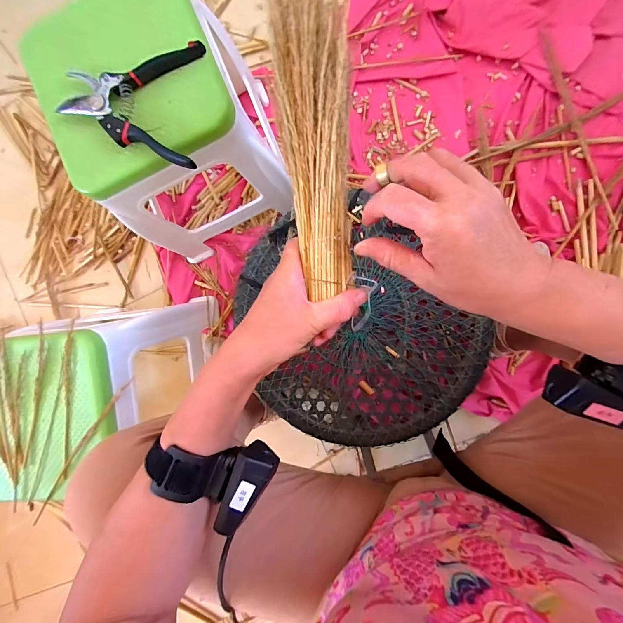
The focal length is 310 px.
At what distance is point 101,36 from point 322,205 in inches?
15.47

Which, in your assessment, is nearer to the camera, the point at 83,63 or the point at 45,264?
the point at 83,63

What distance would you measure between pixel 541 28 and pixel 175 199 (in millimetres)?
818

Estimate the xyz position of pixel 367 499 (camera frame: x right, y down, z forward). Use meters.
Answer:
(0.073, 0.244, 0.408)

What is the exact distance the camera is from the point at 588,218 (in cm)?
59.0

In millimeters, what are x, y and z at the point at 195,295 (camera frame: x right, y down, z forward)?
(-272, -39, 735)

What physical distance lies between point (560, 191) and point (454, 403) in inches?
19.45

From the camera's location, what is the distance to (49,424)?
0.440 meters

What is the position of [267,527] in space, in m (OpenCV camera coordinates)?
(-0.047, 0.235, 0.340)

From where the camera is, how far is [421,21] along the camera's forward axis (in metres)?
0.631

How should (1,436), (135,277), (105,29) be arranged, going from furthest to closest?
(135,277) → (1,436) → (105,29)

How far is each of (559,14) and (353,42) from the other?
38.7cm

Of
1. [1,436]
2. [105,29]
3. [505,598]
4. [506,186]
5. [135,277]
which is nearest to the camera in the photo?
[505,598]

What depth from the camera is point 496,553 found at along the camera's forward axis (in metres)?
0.238

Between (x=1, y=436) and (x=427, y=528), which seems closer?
(x=427, y=528)

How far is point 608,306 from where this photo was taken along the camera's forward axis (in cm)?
19.2

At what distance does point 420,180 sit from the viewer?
0.686 feet

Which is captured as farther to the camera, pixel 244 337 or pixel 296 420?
pixel 296 420

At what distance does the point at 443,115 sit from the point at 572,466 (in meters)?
0.646

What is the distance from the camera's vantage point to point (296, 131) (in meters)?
0.253

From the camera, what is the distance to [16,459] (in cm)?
44.8

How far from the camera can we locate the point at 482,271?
19.9 centimetres

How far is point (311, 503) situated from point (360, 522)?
0.070 metres
